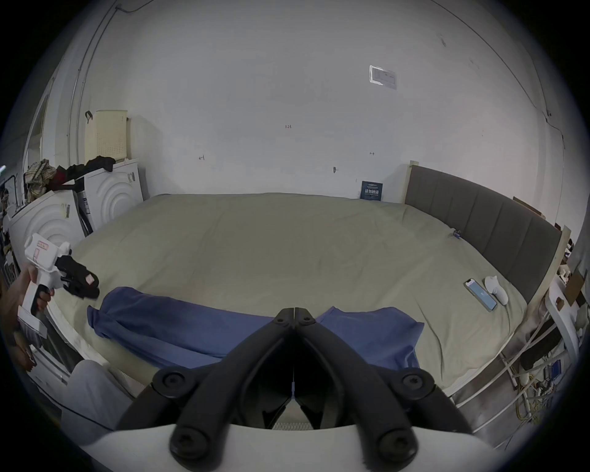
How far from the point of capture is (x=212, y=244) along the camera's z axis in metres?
0.525

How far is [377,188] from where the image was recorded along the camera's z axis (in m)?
1.210

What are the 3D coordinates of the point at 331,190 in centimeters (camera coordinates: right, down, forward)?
(26.3, -33.4, 122.6)

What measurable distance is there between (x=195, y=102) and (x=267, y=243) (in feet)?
4.091

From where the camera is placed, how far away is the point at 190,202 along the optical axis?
36.07 inches

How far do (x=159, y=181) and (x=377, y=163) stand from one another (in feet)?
5.797

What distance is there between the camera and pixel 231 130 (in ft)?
3.344

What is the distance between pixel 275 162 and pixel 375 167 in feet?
2.405

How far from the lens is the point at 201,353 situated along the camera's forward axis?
0.208m

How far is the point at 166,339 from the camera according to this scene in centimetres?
20.6

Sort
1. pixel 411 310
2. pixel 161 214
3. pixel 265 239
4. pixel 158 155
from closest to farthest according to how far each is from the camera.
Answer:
pixel 411 310
pixel 265 239
pixel 161 214
pixel 158 155

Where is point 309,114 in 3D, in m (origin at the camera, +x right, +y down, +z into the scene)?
(0.097, -0.815, 0.983)

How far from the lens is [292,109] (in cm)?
96.5

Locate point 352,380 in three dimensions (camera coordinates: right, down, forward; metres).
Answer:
(0.020, 0.049, 0.044)

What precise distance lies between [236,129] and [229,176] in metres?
0.348

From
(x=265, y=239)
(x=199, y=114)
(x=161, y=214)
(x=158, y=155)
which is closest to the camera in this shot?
(x=265, y=239)

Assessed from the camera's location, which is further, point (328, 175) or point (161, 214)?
point (328, 175)

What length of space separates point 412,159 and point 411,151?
2.55 inches

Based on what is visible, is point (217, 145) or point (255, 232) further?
point (217, 145)

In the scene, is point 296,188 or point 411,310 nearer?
point 411,310

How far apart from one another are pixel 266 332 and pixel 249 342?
0.039 feet

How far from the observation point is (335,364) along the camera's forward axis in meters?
0.055

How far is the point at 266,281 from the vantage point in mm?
402
